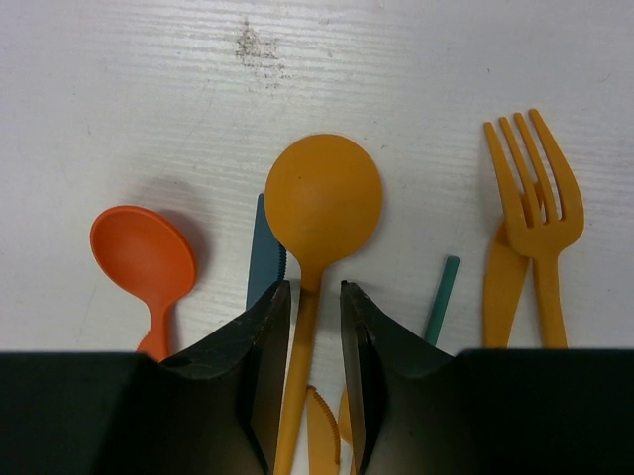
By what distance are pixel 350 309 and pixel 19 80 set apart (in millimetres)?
151

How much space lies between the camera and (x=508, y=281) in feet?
0.460

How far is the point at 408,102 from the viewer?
132mm

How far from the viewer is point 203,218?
15.1 centimetres

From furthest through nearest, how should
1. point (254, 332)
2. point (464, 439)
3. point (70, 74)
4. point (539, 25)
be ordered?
1. point (70, 74)
2. point (539, 25)
3. point (254, 332)
4. point (464, 439)

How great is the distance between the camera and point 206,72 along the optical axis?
13.8 cm

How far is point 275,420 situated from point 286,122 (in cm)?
9.7

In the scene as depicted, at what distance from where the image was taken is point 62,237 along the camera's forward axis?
160 millimetres

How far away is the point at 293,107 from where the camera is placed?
0.137 m

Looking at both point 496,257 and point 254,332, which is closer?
point 254,332

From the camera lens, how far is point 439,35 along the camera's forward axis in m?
0.126

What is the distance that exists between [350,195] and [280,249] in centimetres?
3.5

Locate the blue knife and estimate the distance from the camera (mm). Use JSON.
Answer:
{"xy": [263, 262], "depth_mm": 152}

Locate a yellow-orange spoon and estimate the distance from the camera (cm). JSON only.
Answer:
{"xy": [322, 203], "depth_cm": 13.7}

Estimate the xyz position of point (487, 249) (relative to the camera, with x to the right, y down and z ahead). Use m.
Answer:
(0.063, 0.005, 0.140)

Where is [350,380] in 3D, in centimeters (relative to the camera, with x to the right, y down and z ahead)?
(1.1, 4.2, 11.4)

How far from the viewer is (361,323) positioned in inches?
3.87

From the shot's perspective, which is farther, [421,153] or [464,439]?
[421,153]

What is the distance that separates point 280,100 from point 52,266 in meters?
0.120
